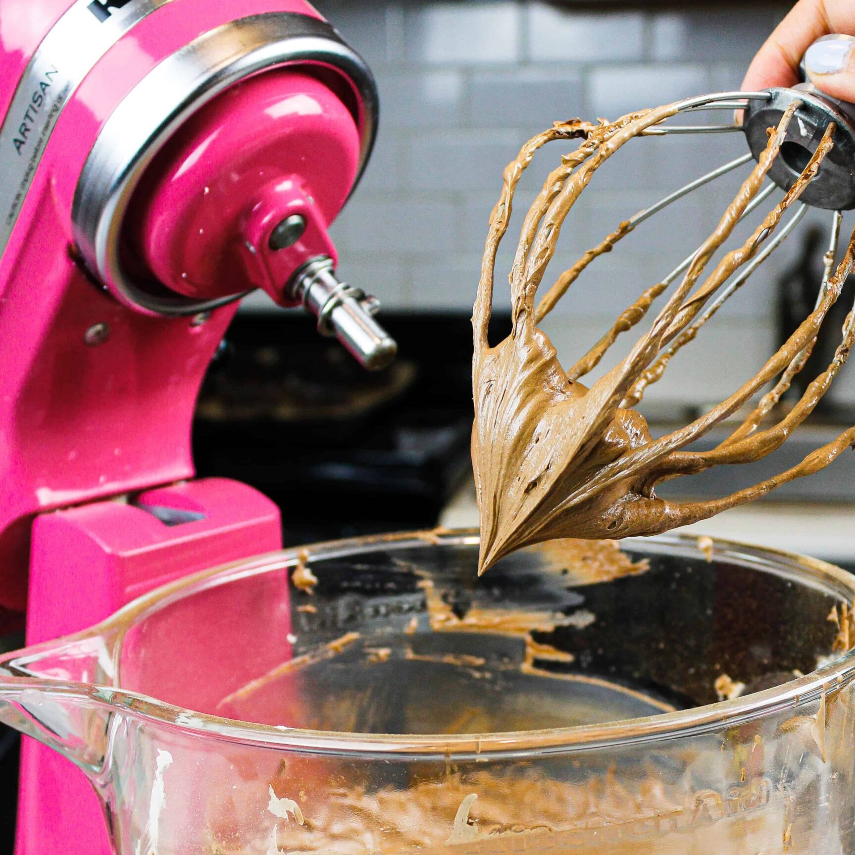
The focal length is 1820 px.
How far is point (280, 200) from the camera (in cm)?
57.5
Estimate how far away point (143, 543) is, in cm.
60.6
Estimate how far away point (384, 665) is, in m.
0.69
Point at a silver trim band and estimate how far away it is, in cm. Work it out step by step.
Location: (174, 110)
Edges: (77, 244), (318, 19)
Size in the image = sqrt((318 - 77)**2 + (244 - 19)**2) = 330 px
Actual size ~ 10.0 cm
Distance = focal length * actual size / size in the image = 1820 * 10.0 / 330 = 55.2 cm
